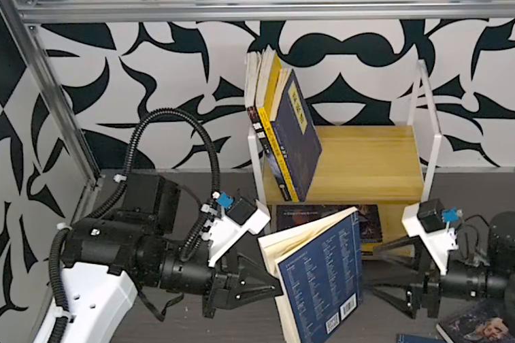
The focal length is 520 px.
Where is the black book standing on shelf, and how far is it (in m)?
(256, 119), 0.764 m
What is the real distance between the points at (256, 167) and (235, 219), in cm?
24.5
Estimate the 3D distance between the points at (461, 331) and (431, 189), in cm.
27.6
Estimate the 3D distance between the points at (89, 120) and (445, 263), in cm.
90.3
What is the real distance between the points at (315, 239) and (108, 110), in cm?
75.2
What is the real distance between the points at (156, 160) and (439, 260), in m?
0.860
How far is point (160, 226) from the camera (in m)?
0.609
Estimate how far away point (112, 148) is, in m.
1.240
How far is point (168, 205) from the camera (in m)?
0.617
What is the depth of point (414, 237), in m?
0.634
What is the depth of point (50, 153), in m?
1.114
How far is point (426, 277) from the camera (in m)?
0.645
